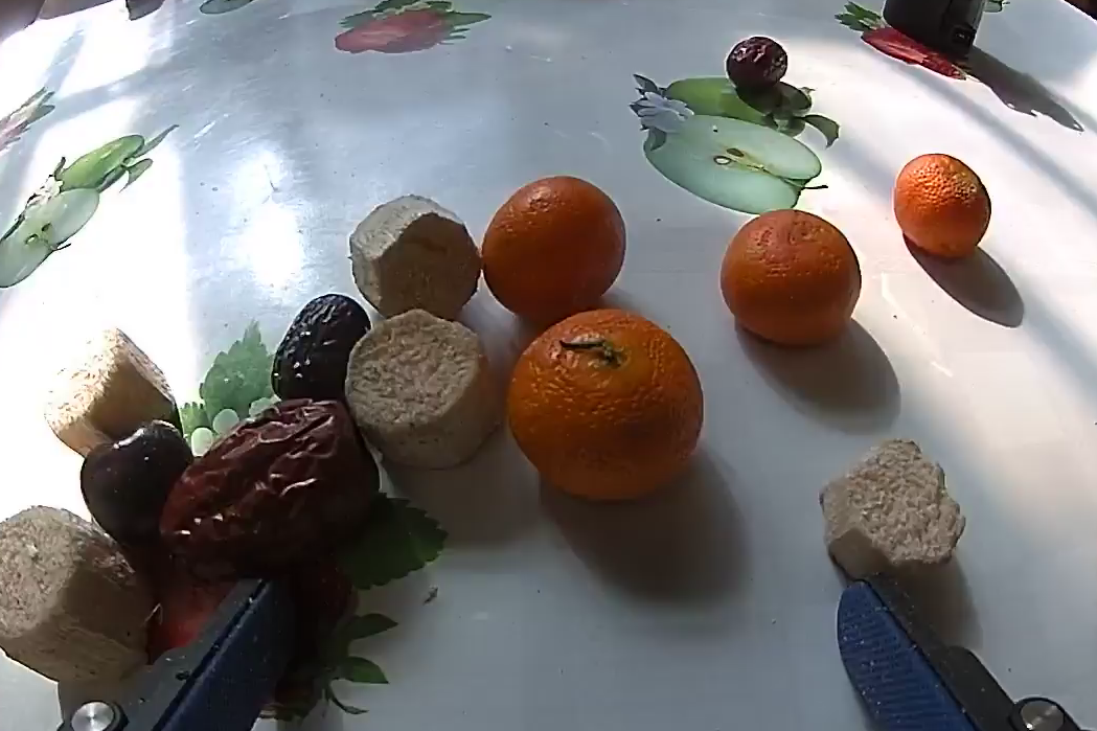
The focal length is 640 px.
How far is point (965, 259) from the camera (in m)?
0.169
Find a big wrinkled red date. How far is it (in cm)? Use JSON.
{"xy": [289, 485], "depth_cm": 10.2}
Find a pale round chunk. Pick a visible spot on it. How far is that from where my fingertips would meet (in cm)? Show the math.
Where the fingertips would meet: at (567, 557), depth ≈ 13.1 cm
Pale round chunk: at (423, 390), depth ≈ 11.7 cm
Forward = object depth - fingertip depth = 11.7 - 13.1 = -1.4 cm
Right of the fingertips ≈ -2.7 cm
Down from the fingertips ≈ -3.5 cm
Straight-line distance = √(forward² + right² + down²) = √((-1.4)² + (-2.7)² + (-3.5)²) = 4.6 cm
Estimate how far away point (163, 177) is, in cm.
19.9
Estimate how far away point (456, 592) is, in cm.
11.4
